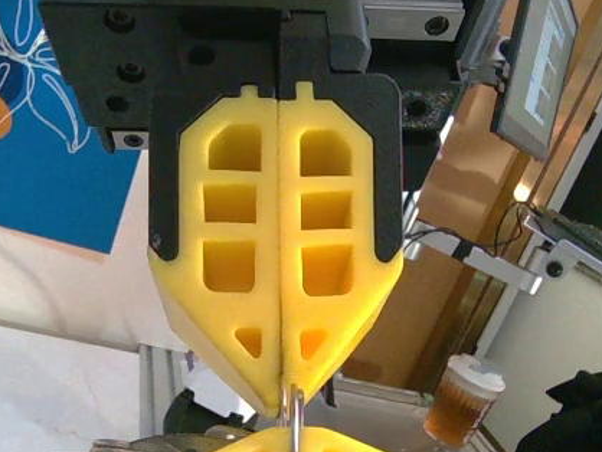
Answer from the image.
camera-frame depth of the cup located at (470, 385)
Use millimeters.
I'd say 836 millimeters.

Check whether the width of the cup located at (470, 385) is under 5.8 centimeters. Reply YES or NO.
NO.

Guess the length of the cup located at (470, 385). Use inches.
close to 5.4 inches

